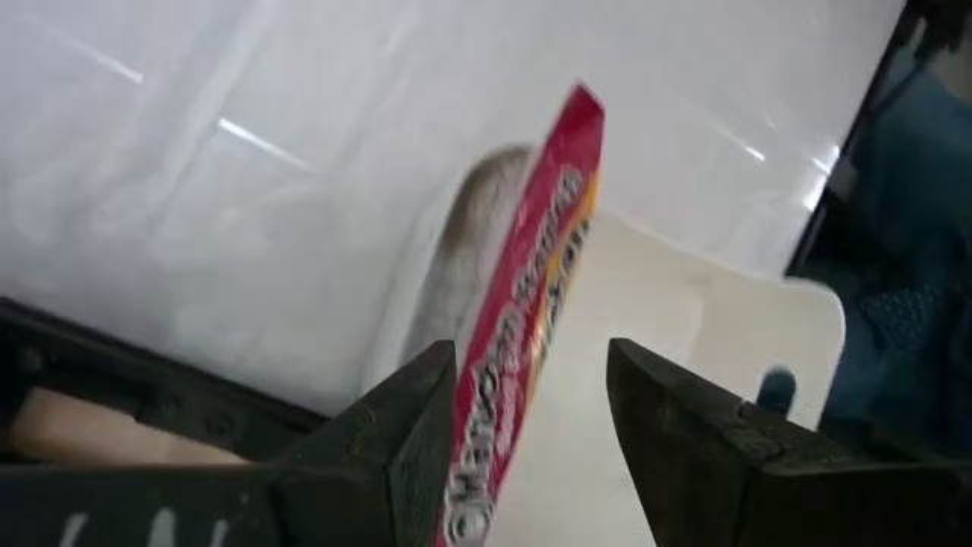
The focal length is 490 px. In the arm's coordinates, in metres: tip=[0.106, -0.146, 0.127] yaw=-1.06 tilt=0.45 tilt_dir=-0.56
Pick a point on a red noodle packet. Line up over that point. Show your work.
Red noodle packet: at (523, 318)
Spot straight below the gripper: (487, 334)
Offset right in the picture: about 0.011 m
Offset up in the picture: about 0.004 m
Picture right, in the arm's axes = (cos(yaw), sin(yaw)) = (cos(-1.06), sin(-1.06)) = (0.489, -0.872)
Picture up, in the arm's axes = (-sin(yaw), cos(yaw)) = (0.872, 0.489)
Move = offset right * picture right + offset up * picture up = 0.011 * (0.489, -0.872) + 0.004 * (0.872, 0.489) = (0.009, -0.008) m
Target = tip + move = (0.106, -0.146) + (0.009, -0.008) = (0.115, -0.154) m
Distance to move = sqrt(0.009^2 + (-0.008)^2) = 0.012 m
Lined up before moving (within 0.02 m)? 0.012 < 0.02, so yes
